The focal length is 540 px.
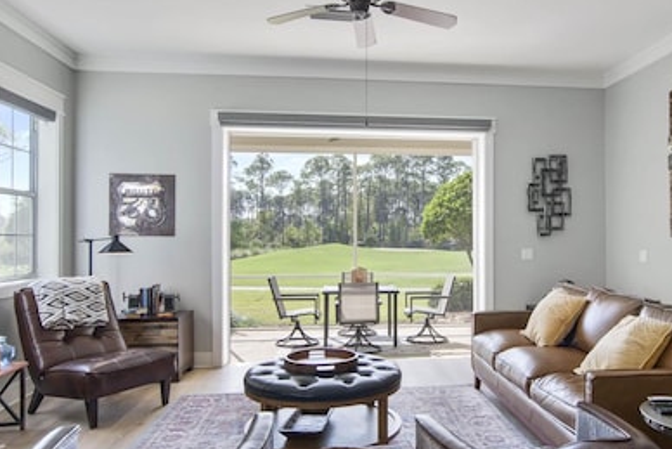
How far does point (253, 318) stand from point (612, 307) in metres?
4.94

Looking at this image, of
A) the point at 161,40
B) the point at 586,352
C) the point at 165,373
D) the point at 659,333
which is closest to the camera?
the point at 659,333

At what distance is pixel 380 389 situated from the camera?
287cm

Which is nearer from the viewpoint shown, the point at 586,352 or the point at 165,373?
the point at 586,352

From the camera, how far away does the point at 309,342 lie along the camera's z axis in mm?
6459

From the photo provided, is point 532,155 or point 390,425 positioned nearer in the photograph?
point 390,425

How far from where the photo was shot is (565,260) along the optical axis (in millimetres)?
5402

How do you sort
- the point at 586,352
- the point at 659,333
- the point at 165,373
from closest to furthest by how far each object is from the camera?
the point at 659,333
the point at 586,352
the point at 165,373

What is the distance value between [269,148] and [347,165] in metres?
1.01

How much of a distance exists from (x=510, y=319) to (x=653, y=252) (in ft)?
5.01

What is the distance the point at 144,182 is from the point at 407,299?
3444 millimetres

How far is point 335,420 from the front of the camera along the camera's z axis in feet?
10.7

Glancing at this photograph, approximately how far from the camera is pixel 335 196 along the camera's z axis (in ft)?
23.5

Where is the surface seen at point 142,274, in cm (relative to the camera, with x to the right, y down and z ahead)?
(-181, 48, 542)

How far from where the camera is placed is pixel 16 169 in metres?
4.84

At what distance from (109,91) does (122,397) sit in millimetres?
2832

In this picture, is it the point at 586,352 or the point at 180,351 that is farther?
the point at 180,351

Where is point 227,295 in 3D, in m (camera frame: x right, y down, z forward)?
(-1.04, 0.70, 5.49)

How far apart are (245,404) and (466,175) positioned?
4.35 meters

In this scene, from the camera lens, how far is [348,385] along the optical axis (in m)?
2.84

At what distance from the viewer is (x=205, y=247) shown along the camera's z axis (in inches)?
213

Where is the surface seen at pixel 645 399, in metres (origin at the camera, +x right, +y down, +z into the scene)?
(1.43, 0.81, 2.34)

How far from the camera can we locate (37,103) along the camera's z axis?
480 centimetres
